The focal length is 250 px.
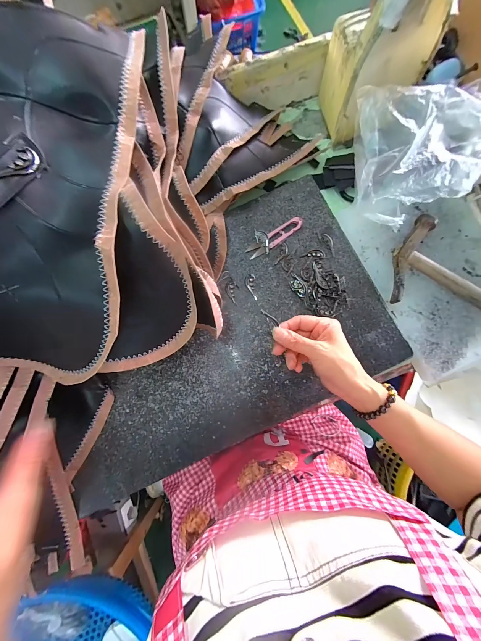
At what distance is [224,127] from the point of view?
37.9 cm

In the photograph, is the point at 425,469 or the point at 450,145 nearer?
the point at 425,469

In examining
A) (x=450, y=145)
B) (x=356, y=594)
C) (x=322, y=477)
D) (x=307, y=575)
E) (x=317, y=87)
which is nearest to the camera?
(x=356, y=594)

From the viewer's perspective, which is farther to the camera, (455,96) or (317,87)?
(317,87)

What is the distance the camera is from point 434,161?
1.028ft

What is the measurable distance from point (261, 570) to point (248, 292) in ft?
1.018

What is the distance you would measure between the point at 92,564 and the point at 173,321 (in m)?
0.969

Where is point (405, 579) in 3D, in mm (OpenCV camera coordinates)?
(107, 168, 160)

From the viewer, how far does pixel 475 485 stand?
0.851 feet

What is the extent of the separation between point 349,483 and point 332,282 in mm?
261

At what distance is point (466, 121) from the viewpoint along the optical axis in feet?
1.073

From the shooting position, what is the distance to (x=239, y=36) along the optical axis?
1.236 meters

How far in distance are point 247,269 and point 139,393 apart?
0.254m

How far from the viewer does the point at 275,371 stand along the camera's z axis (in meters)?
0.371

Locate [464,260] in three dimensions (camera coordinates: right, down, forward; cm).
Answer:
(35.0, -9.4, 38.7)

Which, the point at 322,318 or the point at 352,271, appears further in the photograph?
the point at 352,271

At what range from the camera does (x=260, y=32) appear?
4.595ft

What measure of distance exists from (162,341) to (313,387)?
22.5 centimetres

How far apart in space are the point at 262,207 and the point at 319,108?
235mm

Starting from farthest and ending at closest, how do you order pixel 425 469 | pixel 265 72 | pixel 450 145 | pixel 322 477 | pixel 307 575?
pixel 265 72, pixel 450 145, pixel 425 469, pixel 322 477, pixel 307 575

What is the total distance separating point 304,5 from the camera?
52.61 inches

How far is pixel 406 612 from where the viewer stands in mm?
143

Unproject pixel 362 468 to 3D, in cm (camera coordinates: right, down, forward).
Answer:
(21.2, 25.9, 43.2)
